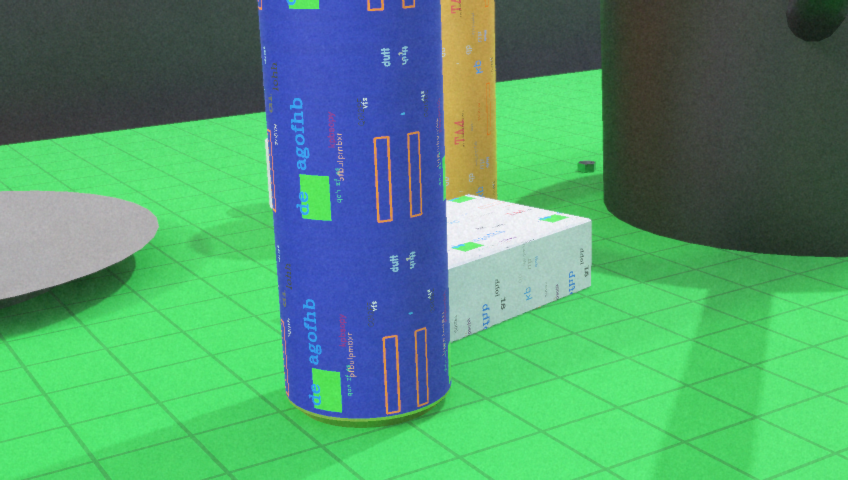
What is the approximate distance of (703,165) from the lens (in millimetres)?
513

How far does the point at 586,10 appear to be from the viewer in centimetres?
119.0

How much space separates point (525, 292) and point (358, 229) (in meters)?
0.13

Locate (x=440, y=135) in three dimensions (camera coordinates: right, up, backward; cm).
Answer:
(0.5, 3.1, -34.2)

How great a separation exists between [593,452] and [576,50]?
90.7cm

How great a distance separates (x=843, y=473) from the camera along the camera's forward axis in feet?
1.03

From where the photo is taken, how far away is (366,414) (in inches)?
13.65

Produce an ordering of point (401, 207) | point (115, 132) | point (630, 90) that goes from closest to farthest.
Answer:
point (401, 207)
point (630, 90)
point (115, 132)

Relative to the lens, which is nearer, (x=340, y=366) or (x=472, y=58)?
(x=340, y=366)

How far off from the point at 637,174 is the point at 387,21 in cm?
25.6

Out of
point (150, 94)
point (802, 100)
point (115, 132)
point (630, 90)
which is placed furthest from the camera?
point (150, 94)

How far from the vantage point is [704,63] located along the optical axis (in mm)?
500

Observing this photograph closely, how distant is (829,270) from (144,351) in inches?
10.97

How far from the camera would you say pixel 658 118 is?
526 millimetres

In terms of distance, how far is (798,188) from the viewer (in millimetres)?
495

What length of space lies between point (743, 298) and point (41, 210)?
34.0 cm

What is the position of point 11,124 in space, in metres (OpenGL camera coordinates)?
(-0.326, 0.091, -0.919)

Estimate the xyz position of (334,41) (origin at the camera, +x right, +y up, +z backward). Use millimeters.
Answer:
(-24, 54, -316)

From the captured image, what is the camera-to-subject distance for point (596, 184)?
2.106ft

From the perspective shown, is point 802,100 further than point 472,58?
No

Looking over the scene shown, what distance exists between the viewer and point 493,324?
43.2cm

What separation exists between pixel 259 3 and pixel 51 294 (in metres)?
0.21

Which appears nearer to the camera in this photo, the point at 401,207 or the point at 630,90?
the point at 401,207
